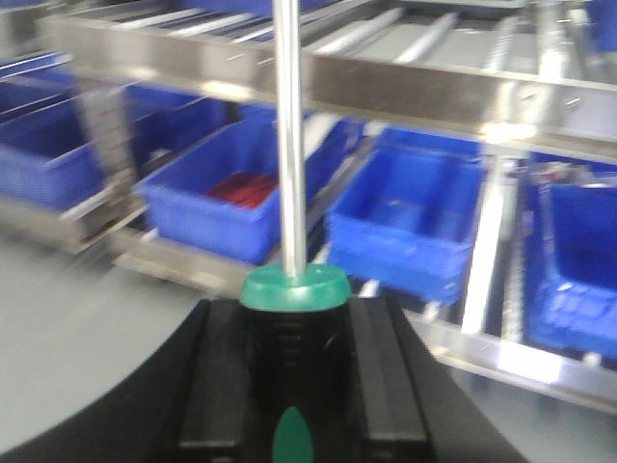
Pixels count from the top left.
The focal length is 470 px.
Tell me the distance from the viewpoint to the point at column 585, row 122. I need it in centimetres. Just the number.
65.1

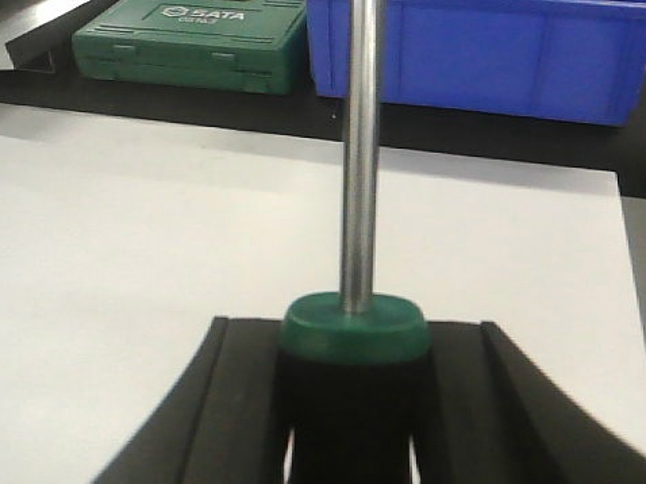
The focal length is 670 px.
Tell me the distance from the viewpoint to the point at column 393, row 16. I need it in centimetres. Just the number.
85.4

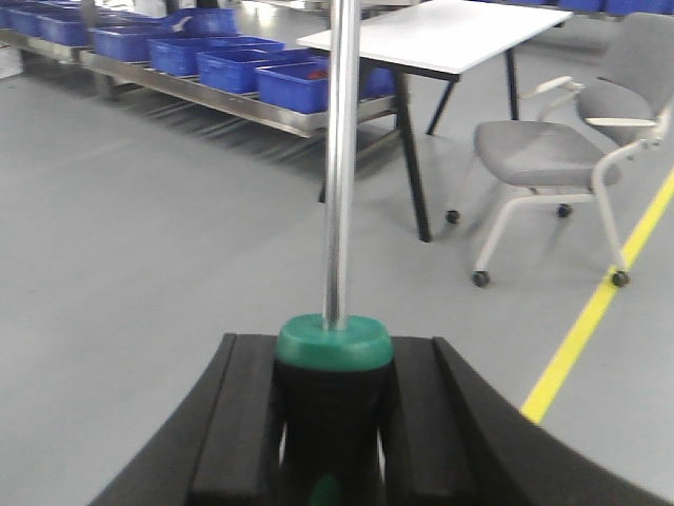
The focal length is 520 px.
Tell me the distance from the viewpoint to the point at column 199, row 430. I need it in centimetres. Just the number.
8.1

